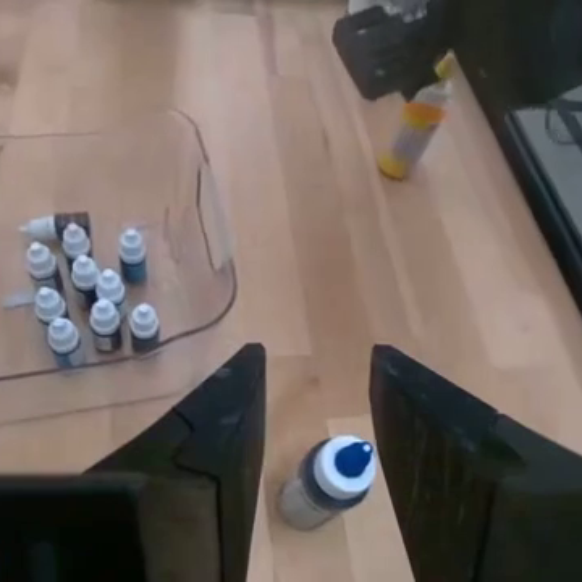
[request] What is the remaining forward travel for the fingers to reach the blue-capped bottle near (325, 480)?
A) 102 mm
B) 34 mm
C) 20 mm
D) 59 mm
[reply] A) 102 mm
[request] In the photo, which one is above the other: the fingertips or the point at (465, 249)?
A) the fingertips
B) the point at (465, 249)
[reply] B) the point at (465, 249)
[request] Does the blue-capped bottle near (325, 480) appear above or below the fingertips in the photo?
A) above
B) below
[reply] B) below
